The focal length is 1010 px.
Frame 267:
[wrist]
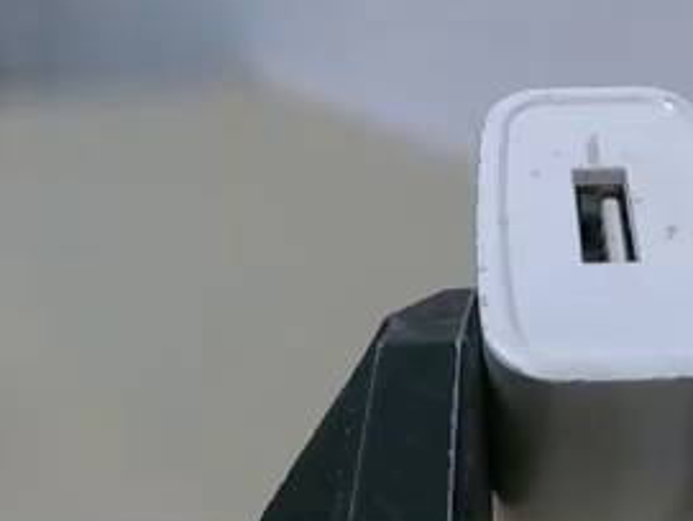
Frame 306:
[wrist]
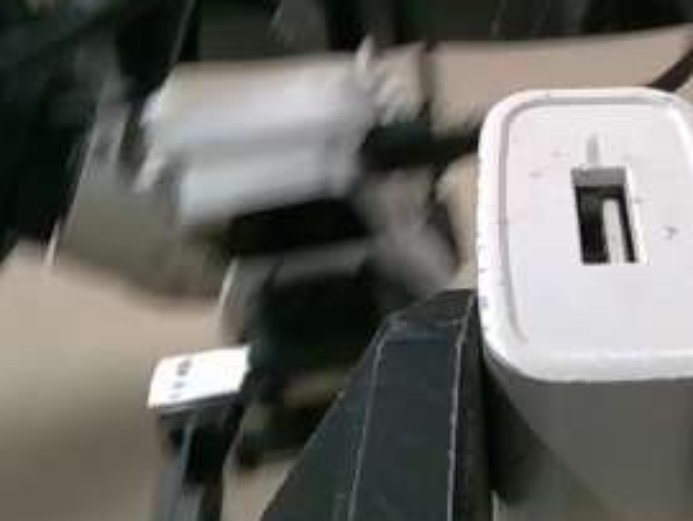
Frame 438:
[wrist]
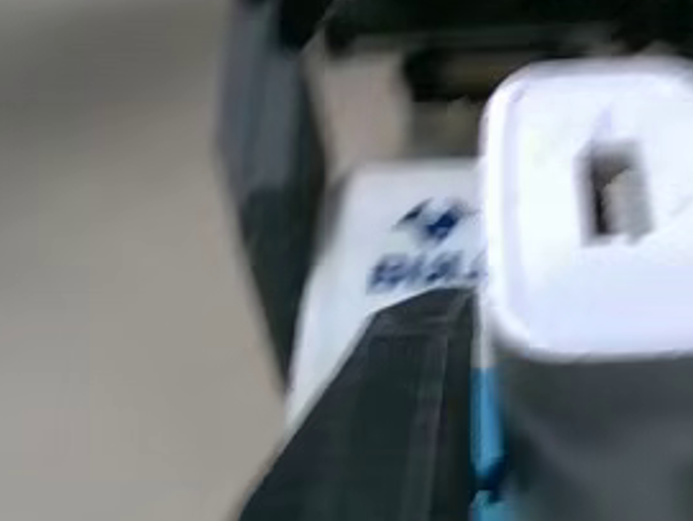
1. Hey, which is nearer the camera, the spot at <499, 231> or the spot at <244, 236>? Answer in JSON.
{"value": "spot at <499, 231>"}
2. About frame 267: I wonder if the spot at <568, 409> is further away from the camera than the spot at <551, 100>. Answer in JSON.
{"value": false}
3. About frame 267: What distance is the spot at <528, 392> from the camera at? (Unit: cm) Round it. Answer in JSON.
{"value_cm": 8}
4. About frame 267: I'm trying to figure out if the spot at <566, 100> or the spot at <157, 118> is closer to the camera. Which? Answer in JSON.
{"value": "spot at <566, 100>"}
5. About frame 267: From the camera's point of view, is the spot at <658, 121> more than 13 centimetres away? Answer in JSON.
{"value": false}
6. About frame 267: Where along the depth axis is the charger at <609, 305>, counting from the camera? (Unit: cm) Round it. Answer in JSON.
{"value_cm": 8}
